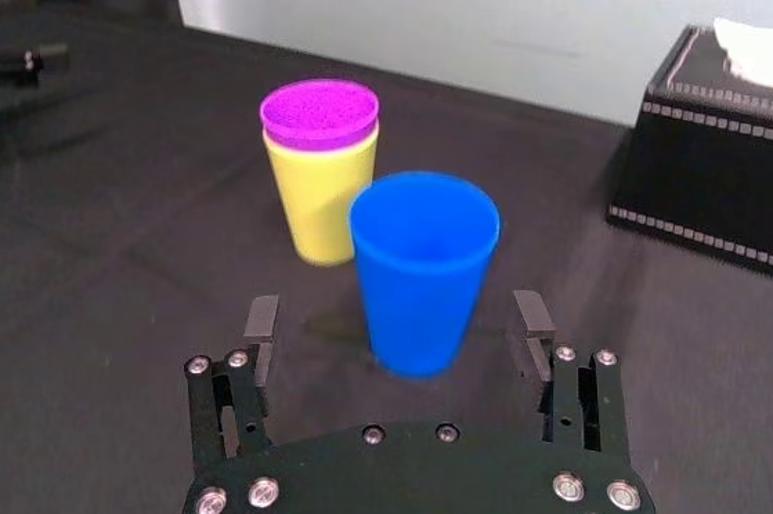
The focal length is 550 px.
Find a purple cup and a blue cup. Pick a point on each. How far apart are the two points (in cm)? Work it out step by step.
Purple cup: at (318, 113), depth ≈ 31.6 cm
Blue cup: at (425, 270), depth ≈ 20.5 cm
Gap in the image plane ≈ 9.0 cm
Depth gap = 31.6 - 20.5 = 11.1 cm
Total distance = √(gap in the image plane² + depth gap²) = √(9.0² + 11.1²) = 14.3 cm
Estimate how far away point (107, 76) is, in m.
0.58
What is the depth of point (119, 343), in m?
0.28
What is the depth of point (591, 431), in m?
0.14
